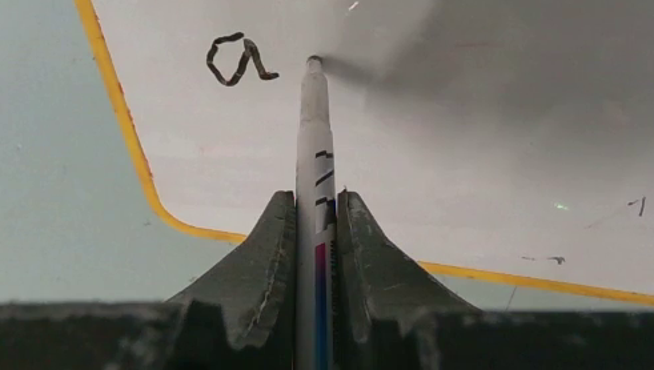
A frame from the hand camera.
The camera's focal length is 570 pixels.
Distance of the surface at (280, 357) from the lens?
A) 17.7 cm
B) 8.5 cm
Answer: B
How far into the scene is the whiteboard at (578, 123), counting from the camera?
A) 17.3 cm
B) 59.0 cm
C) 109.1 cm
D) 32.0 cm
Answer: A
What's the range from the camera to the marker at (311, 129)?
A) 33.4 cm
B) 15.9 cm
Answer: B
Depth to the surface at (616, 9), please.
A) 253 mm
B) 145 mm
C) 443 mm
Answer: B
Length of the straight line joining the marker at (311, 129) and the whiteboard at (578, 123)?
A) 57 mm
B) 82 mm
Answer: B
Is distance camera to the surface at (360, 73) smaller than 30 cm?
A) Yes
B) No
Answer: A
